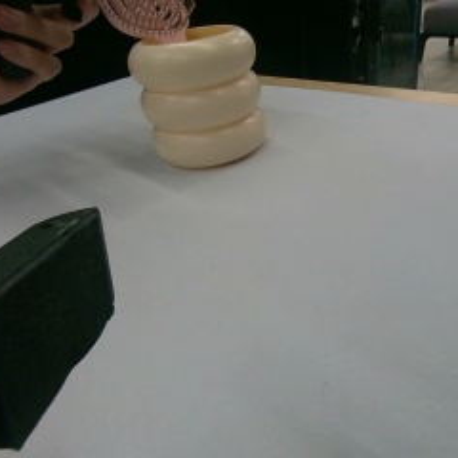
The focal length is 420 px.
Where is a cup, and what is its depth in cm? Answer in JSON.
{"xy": [201, 94], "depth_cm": 31.9}
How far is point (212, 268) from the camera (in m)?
0.237
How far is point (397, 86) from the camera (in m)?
1.952
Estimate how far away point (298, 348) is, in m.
0.181
